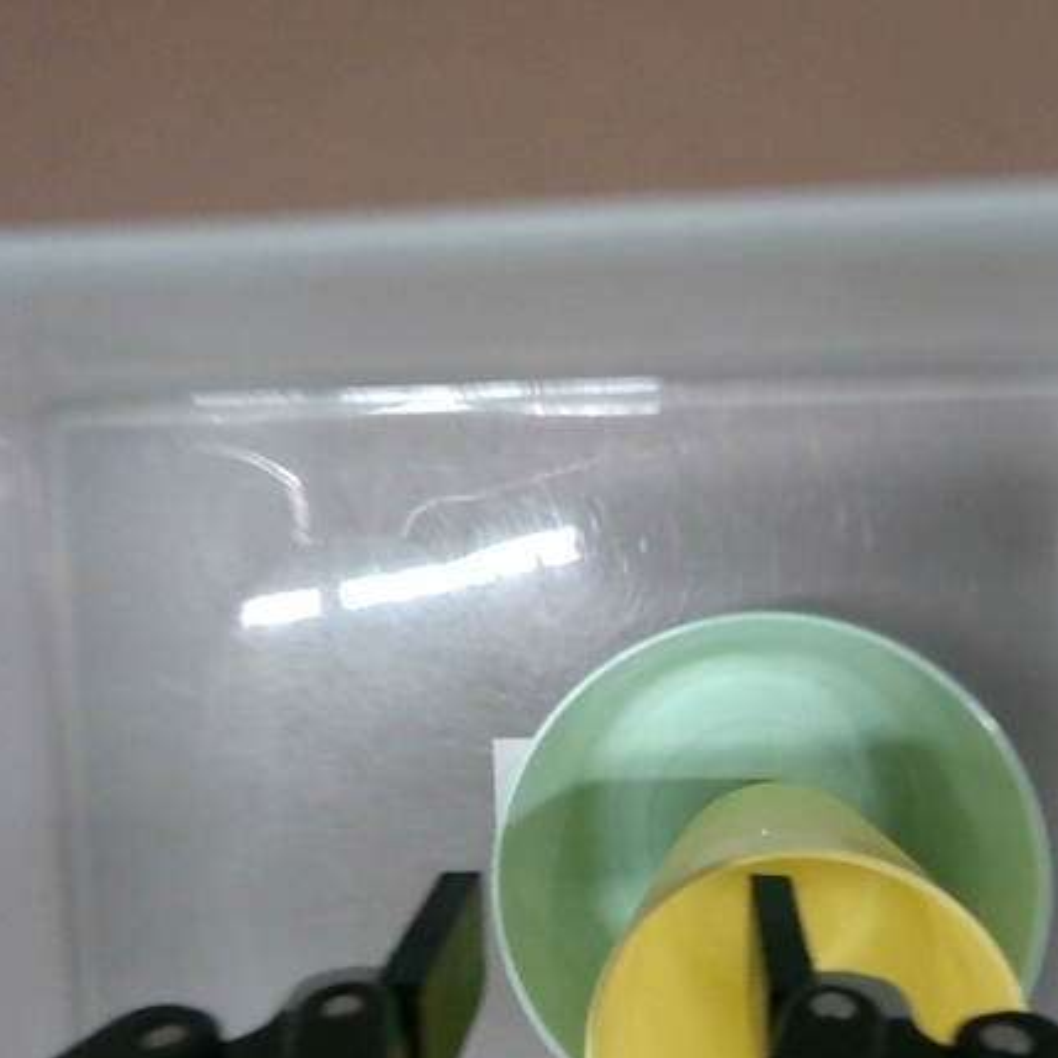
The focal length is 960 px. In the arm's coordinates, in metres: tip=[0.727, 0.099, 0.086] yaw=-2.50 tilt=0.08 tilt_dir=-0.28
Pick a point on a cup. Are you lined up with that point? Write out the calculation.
Cup: pixel (701, 1000)
Where the gripper would land: (612, 958)
Gap right in the image ≈ 0.014 m
Gap up in the image ≈ -0.021 m
Image right, in the arm's axes = (cos(yaw), sin(yaw)) = (cos(-2.50), sin(-2.50)) = (-0.801, -0.598)
Image up, in the arm's axes = (-sin(yaw), cos(yaw)) = (0.598, -0.801)
Move = gap right × image right + gap up × image up = 0.014 × (-0.801, -0.598) + (-0.021) × (0.598, -0.801) = (-0.024, 0.008) m
Target = tip + move = (0.727, 0.099) + (-0.024, 0.008) = (0.703, 0.107) m
Distance to move = √((-0.024)² + 0.008²) = 0.025 m
Lined up (within 0.02 m)? 0.025 ≥ 0.02, so no
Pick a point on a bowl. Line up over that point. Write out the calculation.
Bowl: pixel (736, 731)
Where the gripper would land: (612, 958)
Gap right in the image ≈ 0.023 m
Gap up in the image ≈ 0.026 m
Image right, in the arm's axes = (cos(yaw), sin(yaw)) = (cos(-2.50), sin(-2.50)) = (-0.801, -0.598)
Image up, in the arm's axes = (-sin(yaw), cos(yaw)) = (0.598, -0.801)
Move = gap right × image right + gap up × image up = 0.023 × (-0.801, -0.598) + 0.026 × (0.598, -0.801) = (-0.003, -0.035) m
Target = tip + move = (0.727, 0.099) + (-0.003, -0.035) = (0.724, 0.064) m
Distance to move = √((-0.003)² + (-0.035)²) = 0.035 m
Lined up before moving (within 0.02 m)? 0.035 ≥ 0.02, so no
